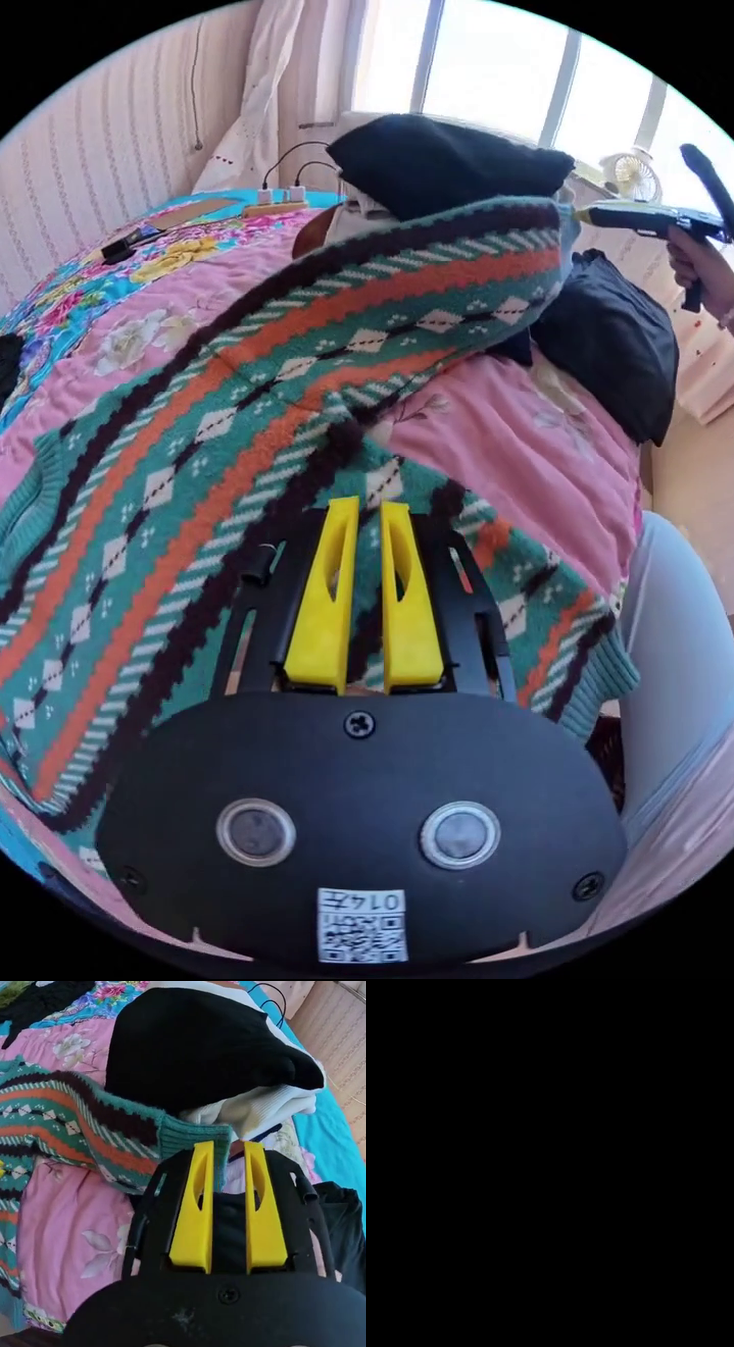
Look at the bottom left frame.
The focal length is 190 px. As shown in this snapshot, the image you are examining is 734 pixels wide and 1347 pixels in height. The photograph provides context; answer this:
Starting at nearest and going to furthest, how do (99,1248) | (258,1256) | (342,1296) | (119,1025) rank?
(342,1296)
(258,1256)
(119,1025)
(99,1248)

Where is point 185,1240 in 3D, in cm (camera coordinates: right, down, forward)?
(0.0, 2.8, 7.0)

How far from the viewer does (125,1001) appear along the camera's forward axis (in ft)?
2.186

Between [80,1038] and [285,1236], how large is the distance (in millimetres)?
753

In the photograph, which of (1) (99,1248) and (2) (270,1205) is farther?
(1) (99,1248)

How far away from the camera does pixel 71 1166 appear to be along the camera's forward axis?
38.8cm

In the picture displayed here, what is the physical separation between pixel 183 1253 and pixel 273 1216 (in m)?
0.037

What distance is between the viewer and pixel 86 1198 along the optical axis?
37.6cm

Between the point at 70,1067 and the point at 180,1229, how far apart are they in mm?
606

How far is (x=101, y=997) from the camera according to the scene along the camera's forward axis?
68.2 centimetres

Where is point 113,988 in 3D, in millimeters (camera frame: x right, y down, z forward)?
(-417, -855, 712)

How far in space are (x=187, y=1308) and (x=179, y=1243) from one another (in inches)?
1.02

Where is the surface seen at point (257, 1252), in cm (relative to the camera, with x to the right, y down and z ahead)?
(2.5, 3.2, 6.0)

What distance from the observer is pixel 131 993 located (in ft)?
2.287

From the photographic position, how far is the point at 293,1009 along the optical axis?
1.106m

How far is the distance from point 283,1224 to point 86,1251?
0.386m

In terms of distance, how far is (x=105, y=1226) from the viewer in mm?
362

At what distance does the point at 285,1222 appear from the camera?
6.6 centimetres

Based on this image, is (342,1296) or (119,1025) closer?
(342,1296)

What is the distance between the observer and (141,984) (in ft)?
2.443

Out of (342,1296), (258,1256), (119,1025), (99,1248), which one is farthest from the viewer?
(99,1248)

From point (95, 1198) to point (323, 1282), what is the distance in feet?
1.320

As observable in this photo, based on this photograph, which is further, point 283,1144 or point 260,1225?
point 283,1144
